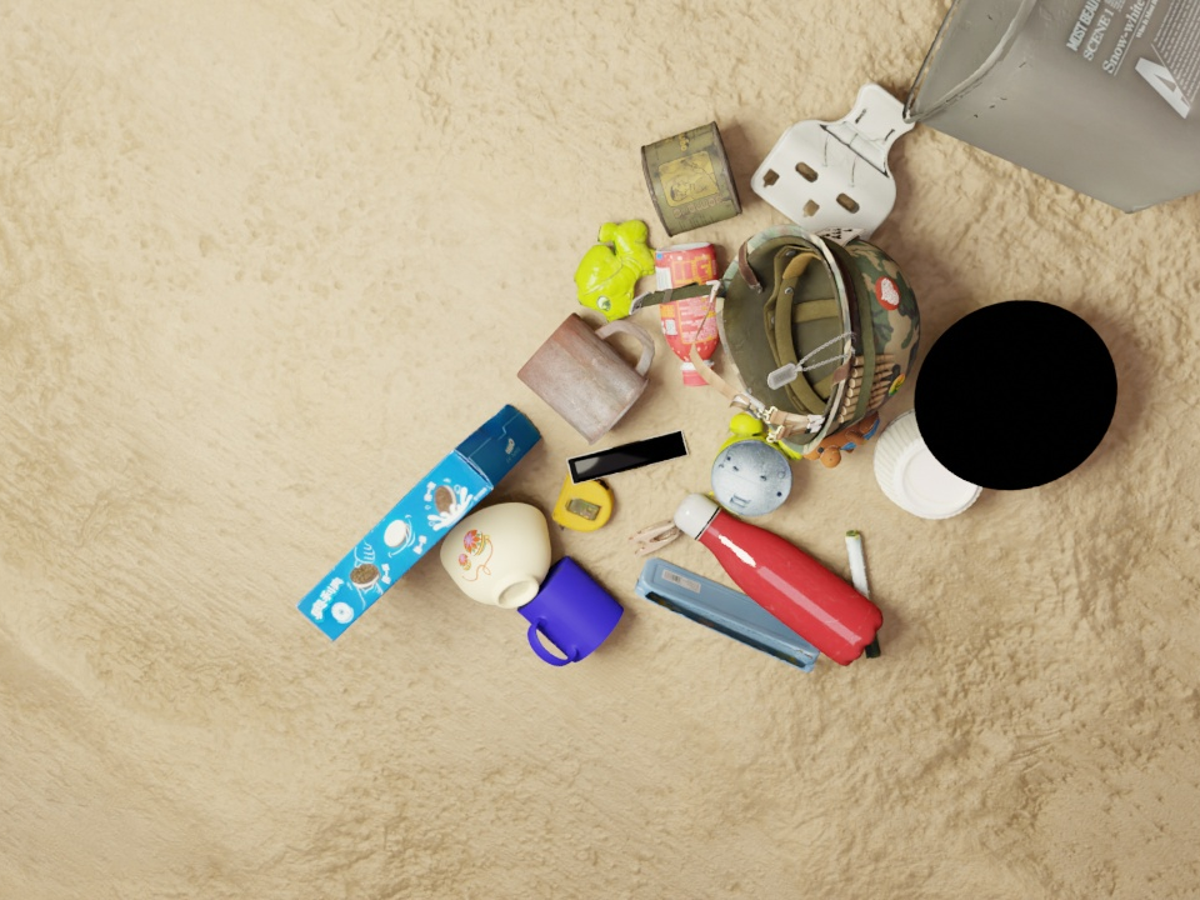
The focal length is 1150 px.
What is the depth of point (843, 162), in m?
1.04
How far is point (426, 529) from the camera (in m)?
1.12
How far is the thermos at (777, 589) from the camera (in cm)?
119.5
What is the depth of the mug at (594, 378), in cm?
114.4
